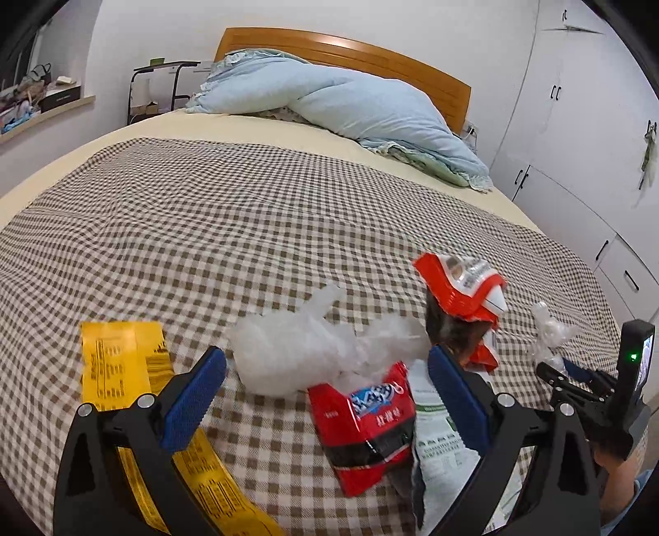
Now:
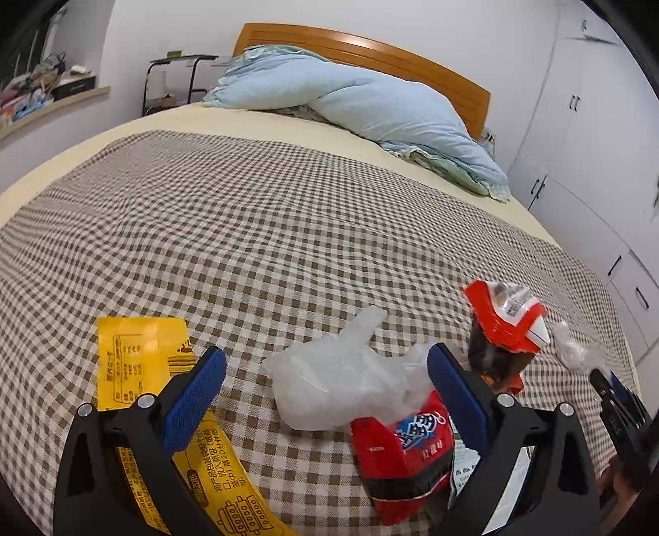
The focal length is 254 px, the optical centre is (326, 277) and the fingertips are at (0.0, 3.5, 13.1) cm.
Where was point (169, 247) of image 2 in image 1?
[151, 243]
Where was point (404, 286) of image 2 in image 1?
[371, 270]
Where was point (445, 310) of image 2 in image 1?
[412, 291]
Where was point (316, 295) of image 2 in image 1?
[282, 279]
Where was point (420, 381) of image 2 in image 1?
[379, 354]
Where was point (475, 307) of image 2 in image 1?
[427, 280]
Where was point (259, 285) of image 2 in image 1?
[230, 272]
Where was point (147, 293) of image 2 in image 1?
[132, 284]
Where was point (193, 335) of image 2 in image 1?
[170, 317]
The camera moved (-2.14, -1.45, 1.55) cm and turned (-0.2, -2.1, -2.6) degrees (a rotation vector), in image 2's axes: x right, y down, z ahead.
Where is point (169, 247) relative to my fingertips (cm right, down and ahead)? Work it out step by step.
Match in image 1: (151, 243)
Lens distortion: too large to triangulate
Depth by eye: about 19.6 cm
Right of the camera: about -14.0 cm
Down from the camera: about -2.7 cm
From the fingertips = (right, down, depth) - fingertips = (-14.0, -2.7, 19.6) - (0.0, 3.5, 13.1) = (-14.0, -6.2, 6.5) cm
Is that point where the fingertips would close? no
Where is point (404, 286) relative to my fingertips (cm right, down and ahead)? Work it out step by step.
Match in image 1: (371, 270)
Lens distortion: too large to triangulate
Depth by eye: about 24.9 cm
Right of the camera: about 8.0 cm
Down from the camera: about 0.9 cm
From the fingertips = (right, down, depth) - fingertips = (8.0, 0.9, 24.9) - (0.0, 3.5, 13.1) = (8.0, -2.6, 11.8) cm
Is that point where the fingertips would close? no
